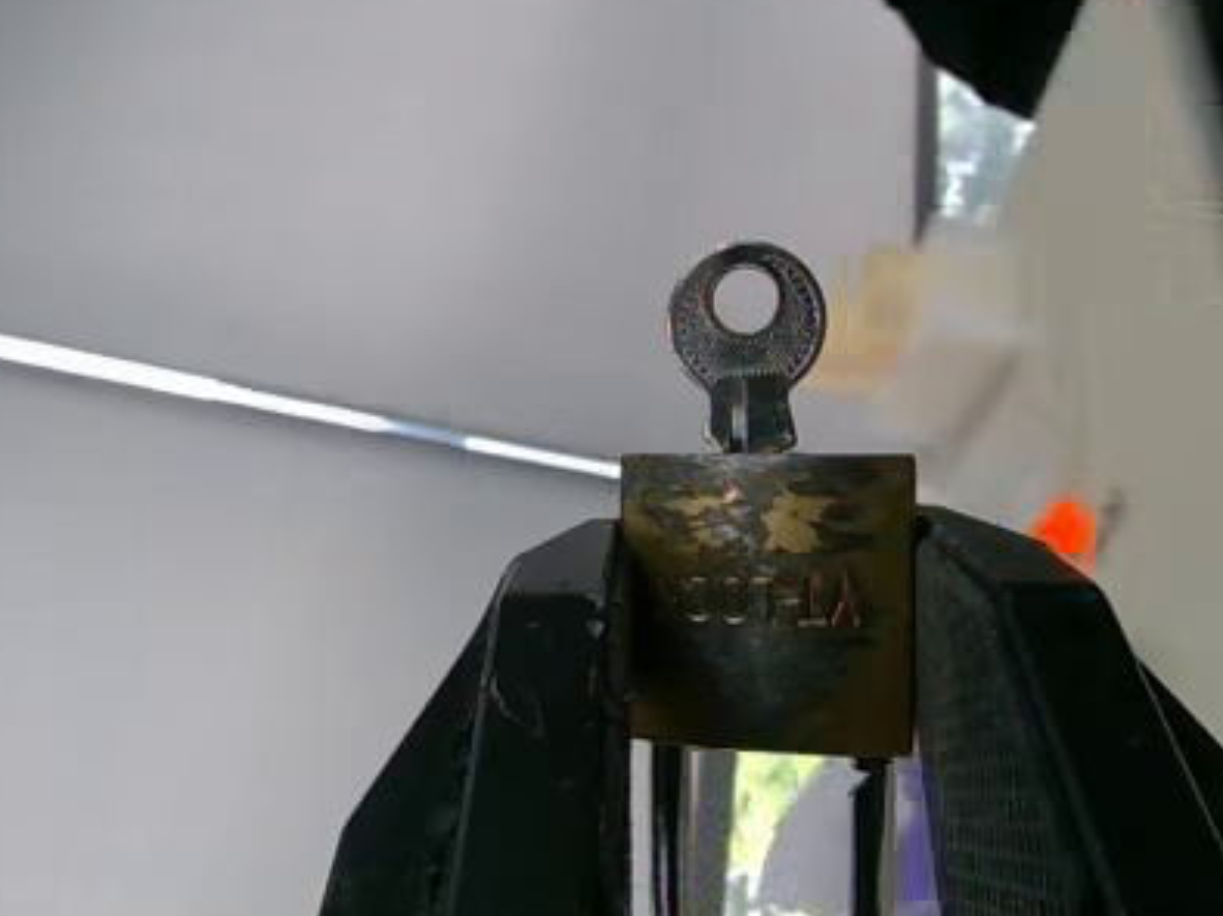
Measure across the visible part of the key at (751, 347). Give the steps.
True size ≈ 1.2 cm
Edges: (675, 347), (821, 347)
Apparent size = 821 - 675 = 146 px
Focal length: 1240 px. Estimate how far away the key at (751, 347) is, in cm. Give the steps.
Distance from the camera = focal length × true size / apparent size = 1240 × 1.2 / 146 = 10.2 cm
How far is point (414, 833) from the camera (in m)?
0.07
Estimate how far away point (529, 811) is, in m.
0.06
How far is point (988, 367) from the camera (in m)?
0.65
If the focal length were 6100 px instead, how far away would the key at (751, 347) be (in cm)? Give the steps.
Distance from the camera = focal length × true size / apparent size = 6100 × 1.2 / 146 = 50.1 cm
